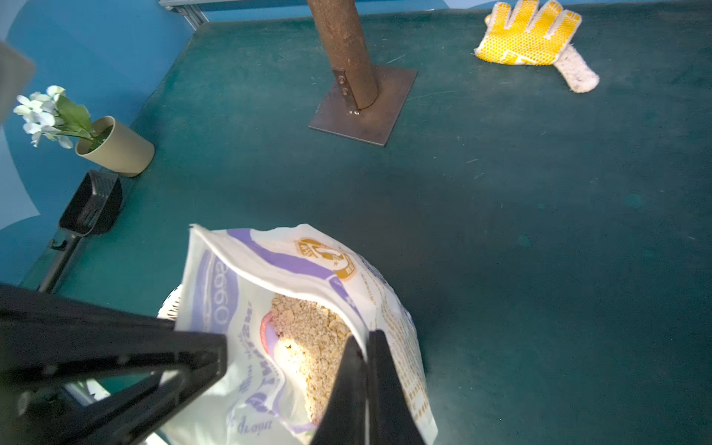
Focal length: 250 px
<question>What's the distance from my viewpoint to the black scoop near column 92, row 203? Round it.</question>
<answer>19 inches</answer>
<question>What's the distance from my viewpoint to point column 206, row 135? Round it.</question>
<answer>19 inches</answer>
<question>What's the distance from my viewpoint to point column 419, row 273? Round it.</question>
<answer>12 inches</answer>
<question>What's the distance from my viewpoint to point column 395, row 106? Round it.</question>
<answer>16 inches</answer>
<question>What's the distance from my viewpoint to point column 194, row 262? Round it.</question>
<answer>4 inches</answer>
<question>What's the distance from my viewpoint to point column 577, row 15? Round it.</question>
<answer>14 inches</answer>
